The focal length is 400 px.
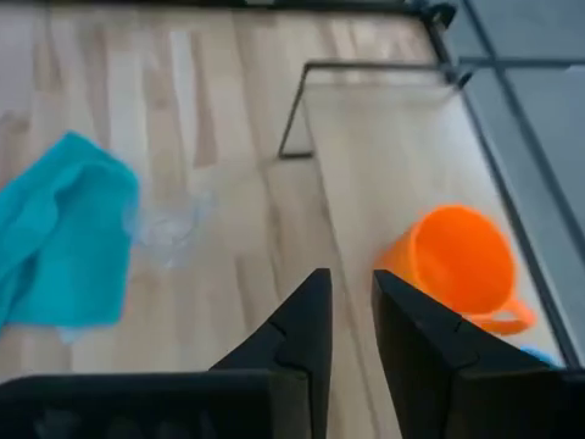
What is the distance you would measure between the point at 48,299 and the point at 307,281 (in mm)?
439

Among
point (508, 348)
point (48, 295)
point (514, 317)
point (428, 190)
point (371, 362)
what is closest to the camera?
point (508, 348)

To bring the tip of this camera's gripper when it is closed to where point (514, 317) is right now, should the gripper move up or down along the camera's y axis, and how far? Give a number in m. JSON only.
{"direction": "down", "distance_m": 0.059}

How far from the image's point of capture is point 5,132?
0.511 m

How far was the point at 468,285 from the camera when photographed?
31.2cm

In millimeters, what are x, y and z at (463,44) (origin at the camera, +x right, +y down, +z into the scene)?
(942, -962, 2099)

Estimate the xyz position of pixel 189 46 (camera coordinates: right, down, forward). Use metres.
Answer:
(-0.154, -0.261, 0.611)

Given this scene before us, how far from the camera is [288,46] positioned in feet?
2.118

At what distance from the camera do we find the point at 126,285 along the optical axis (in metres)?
0.466

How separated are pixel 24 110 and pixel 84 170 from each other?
13.6 cm

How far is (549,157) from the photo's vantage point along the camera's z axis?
190.8 cm

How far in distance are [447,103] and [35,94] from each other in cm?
52.3

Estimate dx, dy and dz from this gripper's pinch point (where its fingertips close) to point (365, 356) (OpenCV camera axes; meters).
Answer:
(0.043, 0.098, 0.224)

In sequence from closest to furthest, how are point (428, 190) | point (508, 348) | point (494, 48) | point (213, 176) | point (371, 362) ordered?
point (508, 348) < point (371, 362) < point (428, 190) < point (213, 176) < point (494, 48)

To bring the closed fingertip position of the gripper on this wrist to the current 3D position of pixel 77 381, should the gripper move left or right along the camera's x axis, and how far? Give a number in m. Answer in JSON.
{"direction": "left", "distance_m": 0.038}

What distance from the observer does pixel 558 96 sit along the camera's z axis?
2090mm

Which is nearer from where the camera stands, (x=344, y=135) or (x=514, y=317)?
(x=514, y=317)

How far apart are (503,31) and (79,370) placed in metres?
2.621

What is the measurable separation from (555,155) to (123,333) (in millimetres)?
2175

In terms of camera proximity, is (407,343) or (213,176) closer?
(407,343)

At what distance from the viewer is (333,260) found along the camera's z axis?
519 mm

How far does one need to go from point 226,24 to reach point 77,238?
0.398 meters

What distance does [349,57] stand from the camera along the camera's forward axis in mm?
664

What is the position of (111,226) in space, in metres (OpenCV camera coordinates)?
(-0.212, 0.008, 0.485)

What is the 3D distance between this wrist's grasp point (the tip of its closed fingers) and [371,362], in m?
0.250

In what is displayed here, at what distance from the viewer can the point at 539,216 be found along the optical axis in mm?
1758

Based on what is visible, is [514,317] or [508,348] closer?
[508,348]
